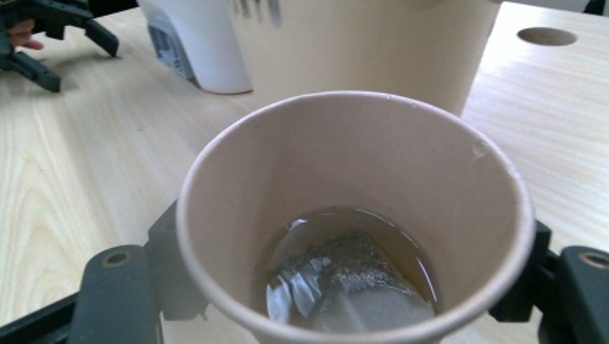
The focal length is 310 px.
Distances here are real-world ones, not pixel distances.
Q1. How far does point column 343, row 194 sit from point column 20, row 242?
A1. 0.19 m

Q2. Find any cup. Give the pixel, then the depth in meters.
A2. column 359, row 178, 0.12 m

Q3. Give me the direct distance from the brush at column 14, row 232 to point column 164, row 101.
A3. This image doesn't seem to have a brush in it.

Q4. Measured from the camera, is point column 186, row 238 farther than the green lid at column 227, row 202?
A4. I don't see any green lid in this image.

